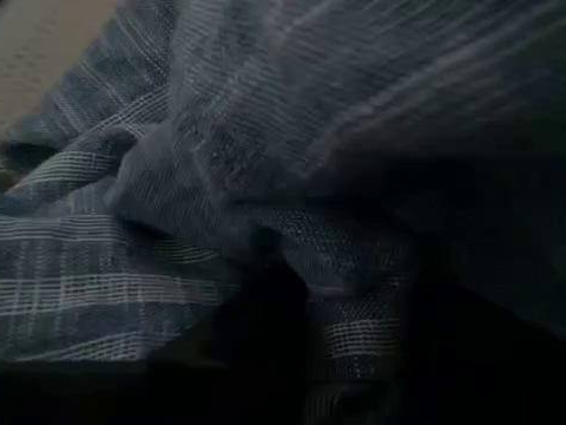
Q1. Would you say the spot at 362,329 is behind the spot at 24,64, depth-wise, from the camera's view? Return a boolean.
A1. False

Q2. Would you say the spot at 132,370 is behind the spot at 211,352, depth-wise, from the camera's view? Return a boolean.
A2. False

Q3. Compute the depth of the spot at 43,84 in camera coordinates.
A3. 33.7 cm.

